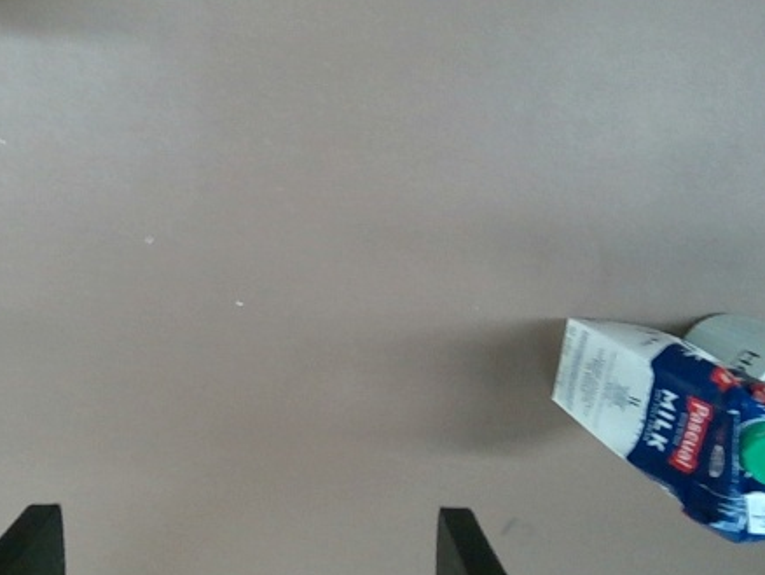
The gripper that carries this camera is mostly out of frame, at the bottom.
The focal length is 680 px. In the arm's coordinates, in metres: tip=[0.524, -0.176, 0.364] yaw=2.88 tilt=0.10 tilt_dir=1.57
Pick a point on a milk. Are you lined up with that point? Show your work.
Milk: pixel (678, 425)
Spot straight below the gripper: (266, 289)
Gap right in the image ≈ 0.250 m
Gap up in the image ≈ -0.065 m
Image right, in the arm's axes = (cos(yaw), sin(yaw)) = (cos(2.88), sin(2.88)) = (-0.966, 0.259)
Image up, in the arm's axes = (-sin(yaw), cos(yaw)) = (-0.259, -0.966)
Move = gap right * image right + gap up * image up = 0.250 * (-0.966, 0.259) + (-0.065) * (-0.259, -0.966) = (-0.225, 0.128) m
Target = tip + move = (0.524, -0.176) + (-0.225, 0.128) = (0.299, -0.048) m
Length of the move = sqrt((-0.225)^2 + 0.128^2) = 0.259 m
Lined up (within 0.02 m)? 0.259 >= 0.02, so no
